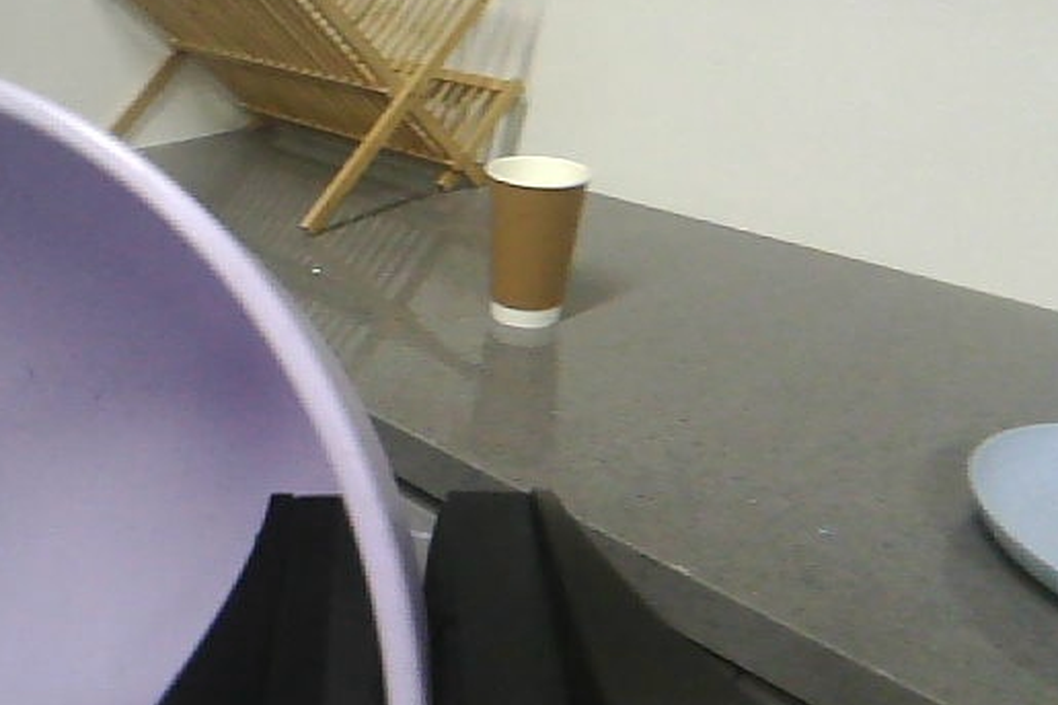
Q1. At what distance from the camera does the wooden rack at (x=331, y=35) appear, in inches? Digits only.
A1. 41.1

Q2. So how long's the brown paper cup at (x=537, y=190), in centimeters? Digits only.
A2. 14.8

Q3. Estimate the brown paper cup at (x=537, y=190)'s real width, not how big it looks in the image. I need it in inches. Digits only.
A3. 2.7

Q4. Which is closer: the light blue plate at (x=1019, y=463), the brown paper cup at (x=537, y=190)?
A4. light blue plate

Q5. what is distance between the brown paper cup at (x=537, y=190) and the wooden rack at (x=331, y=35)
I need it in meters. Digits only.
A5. 0.354

